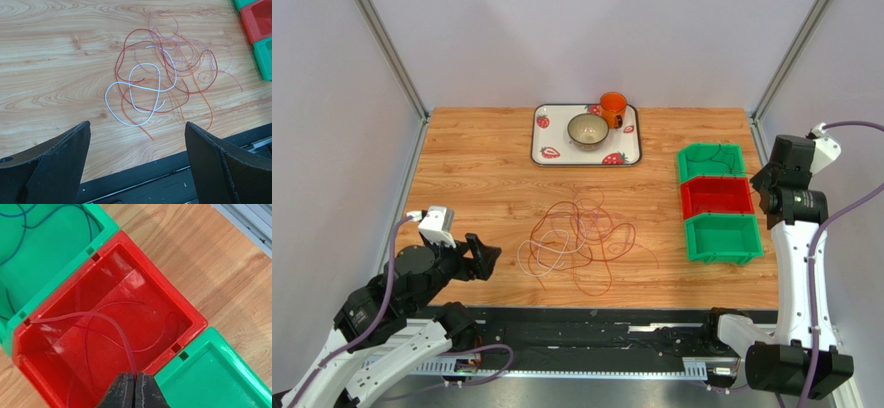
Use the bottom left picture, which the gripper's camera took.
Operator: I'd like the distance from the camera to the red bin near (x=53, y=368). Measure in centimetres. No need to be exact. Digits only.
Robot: 42
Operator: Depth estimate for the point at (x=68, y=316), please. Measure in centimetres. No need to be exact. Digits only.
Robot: 40
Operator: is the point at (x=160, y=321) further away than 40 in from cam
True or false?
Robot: False
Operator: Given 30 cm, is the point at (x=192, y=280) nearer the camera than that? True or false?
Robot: False
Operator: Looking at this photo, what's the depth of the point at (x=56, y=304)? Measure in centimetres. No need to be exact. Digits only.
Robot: 36
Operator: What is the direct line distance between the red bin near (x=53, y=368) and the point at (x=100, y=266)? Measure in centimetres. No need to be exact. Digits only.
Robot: 13
